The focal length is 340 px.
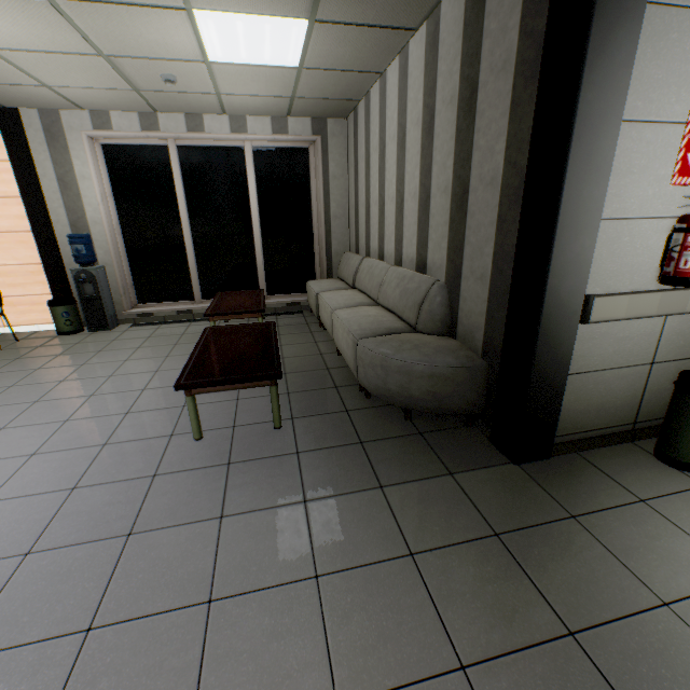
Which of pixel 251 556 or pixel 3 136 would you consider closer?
pixel 251 556

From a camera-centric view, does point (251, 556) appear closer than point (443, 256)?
Yes

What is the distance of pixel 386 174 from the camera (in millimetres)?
4367

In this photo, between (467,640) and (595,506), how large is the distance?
3.99ft

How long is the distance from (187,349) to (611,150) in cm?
485

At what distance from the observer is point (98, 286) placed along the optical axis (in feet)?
18.2

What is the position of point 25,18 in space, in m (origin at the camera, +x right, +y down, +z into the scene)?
(-2.65, -2.70, 2.86)

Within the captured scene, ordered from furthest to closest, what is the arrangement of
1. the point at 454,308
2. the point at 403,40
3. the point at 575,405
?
1. the point at 403,40
2. the point at 454,308
3. the point at 575,405

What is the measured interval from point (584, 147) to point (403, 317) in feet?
6.88

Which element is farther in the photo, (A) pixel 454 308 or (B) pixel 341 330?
(B) pixel 341 330

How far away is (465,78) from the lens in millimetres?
2596

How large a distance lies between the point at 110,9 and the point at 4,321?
542cm

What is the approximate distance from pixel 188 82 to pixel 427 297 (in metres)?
3.98

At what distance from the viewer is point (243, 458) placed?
2.57 metres

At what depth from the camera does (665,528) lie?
6.27 ft

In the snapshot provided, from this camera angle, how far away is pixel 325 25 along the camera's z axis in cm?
307

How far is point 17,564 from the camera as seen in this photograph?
1807mm

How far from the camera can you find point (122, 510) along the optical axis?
2133 mm

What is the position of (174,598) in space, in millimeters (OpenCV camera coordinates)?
(-802, 1192, 1620)

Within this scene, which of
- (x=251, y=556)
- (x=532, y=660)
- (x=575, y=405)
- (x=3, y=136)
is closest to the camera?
(x=532, y=660)

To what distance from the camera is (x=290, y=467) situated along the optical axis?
8.10ft

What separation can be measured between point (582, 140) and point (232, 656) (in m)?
2.88

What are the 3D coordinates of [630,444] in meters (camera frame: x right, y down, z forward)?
(2.16, 0.76, 2.62)
